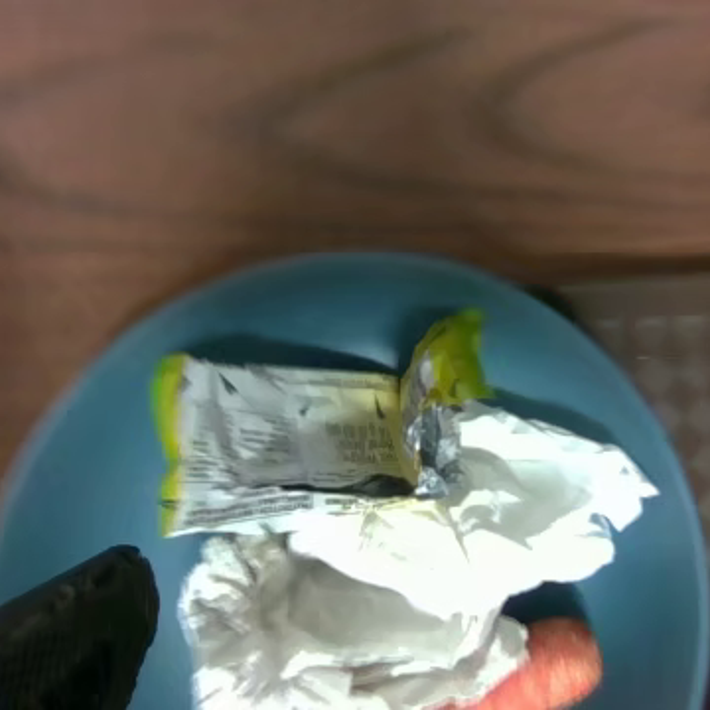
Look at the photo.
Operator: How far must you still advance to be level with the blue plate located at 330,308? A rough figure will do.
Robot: Approximately 12 cm
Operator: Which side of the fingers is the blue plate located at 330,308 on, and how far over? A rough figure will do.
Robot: 4 cm to the left
